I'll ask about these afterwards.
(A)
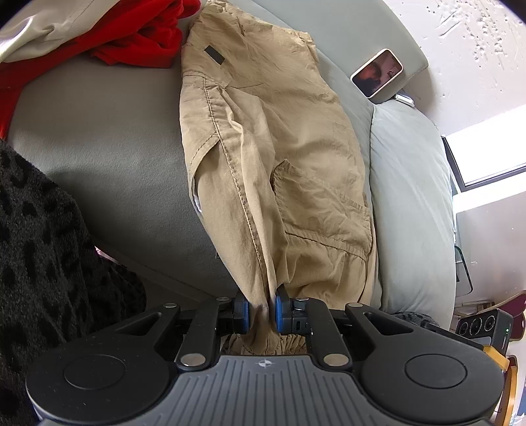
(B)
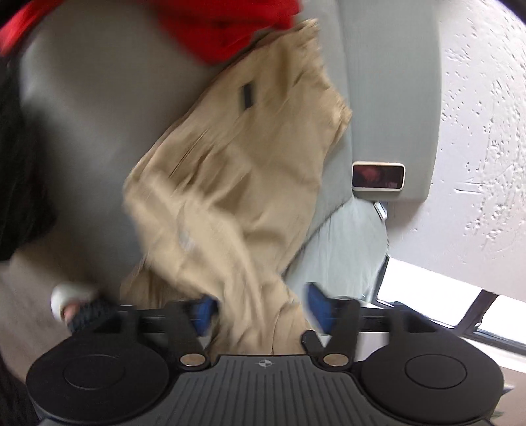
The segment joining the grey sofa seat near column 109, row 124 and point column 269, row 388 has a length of eighteen centimetres.
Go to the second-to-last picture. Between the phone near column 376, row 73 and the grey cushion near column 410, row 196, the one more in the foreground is the grey cushion.
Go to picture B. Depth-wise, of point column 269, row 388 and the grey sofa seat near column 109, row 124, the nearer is point column 269, row 388.
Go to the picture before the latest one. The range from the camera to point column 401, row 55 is forty-seven centimetres.
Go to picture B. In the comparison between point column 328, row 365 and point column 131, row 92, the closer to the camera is point column 328, row 365.
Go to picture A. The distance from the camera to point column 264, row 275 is thirteen centimetres.
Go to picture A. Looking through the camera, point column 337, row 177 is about twenty-six centimetres away.
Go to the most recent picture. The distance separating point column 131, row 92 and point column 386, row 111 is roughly fifty-eight centimetres.
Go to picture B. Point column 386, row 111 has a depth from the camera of fifty-one centimetres.
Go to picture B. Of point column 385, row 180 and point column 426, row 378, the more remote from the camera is point column 385, row 180.
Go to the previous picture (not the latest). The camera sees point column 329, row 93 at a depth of thirty-four centimetres.
